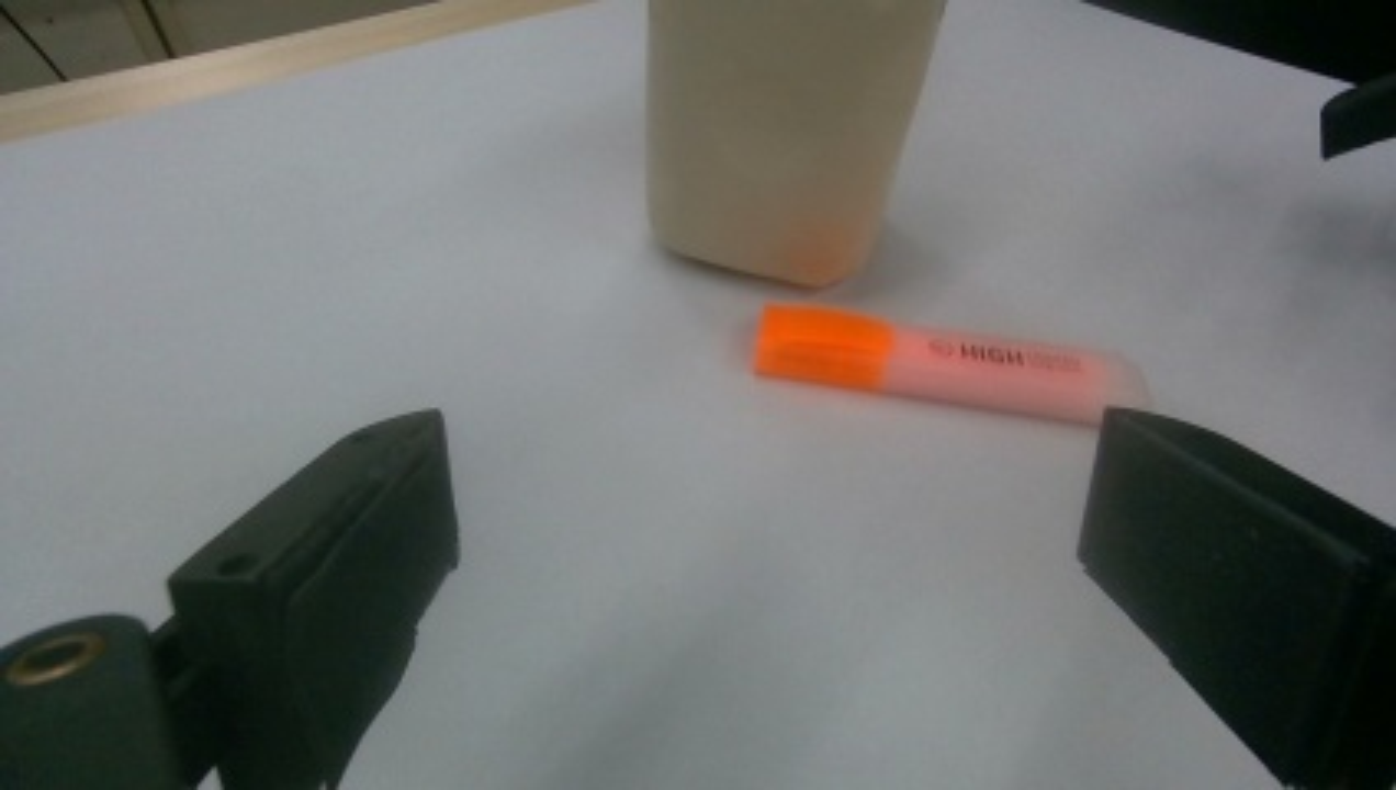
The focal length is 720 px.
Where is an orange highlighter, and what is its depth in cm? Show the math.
Pixel: (828, 347)
Opposite edges: (758, 335), (1148, 395)
Apparent size = sqrt((1148 - 758)**2 + (395 - 335)**2) = 395 px
Actual size ~ 12.1 cm
Depth = focal length * actual size / apparent size = 720 * 12.1 / 395 = 22.1 cm
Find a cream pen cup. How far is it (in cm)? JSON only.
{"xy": [788, 77], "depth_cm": 19.4}
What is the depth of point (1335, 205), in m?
0.324
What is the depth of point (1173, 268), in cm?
28.2
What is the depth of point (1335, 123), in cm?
27.7
